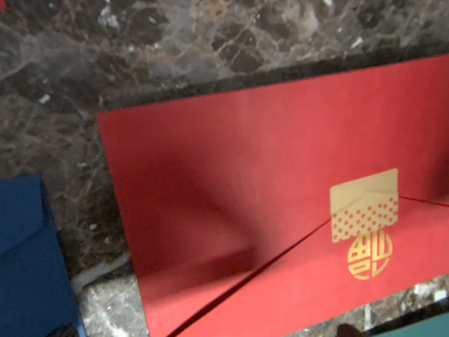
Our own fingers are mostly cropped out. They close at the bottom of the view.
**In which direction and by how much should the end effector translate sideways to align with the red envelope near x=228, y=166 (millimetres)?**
right 11 millimeters

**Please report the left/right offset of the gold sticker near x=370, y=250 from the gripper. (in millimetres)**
right 85 millimeters

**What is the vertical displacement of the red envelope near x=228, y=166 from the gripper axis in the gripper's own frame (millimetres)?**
up 47 millimeters

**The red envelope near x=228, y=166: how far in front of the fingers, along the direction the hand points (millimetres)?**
about 33 millimeters

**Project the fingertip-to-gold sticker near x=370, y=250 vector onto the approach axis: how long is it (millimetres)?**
about 42 millimeters

